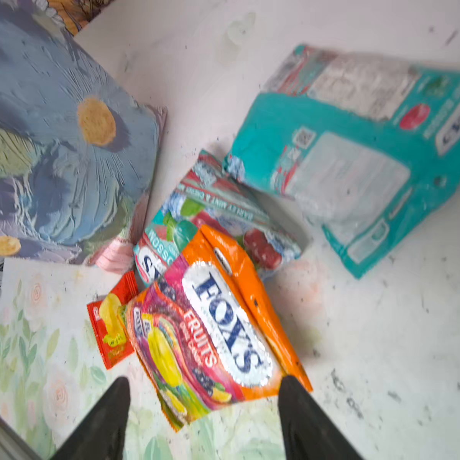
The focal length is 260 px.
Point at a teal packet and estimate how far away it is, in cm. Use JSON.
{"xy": [366, 135], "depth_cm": 16.4}
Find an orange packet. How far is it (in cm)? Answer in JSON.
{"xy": [207, 337], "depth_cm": 21.0}
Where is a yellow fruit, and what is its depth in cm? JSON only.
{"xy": [161, 353], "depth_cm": 23.3}
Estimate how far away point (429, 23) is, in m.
0.18
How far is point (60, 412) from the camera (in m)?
0.38
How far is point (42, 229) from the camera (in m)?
0.22
